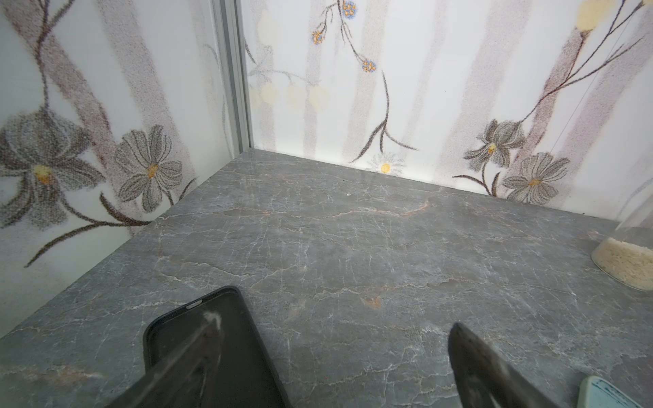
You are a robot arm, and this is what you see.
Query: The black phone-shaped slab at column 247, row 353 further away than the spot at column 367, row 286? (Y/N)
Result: N
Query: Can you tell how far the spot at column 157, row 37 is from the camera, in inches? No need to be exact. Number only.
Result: 12
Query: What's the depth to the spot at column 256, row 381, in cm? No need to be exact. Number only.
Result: 17
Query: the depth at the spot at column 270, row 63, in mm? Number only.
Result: 429
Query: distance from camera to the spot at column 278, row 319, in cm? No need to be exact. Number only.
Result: 21
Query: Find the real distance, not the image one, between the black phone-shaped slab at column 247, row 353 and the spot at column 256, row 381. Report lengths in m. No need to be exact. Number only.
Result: 0.02
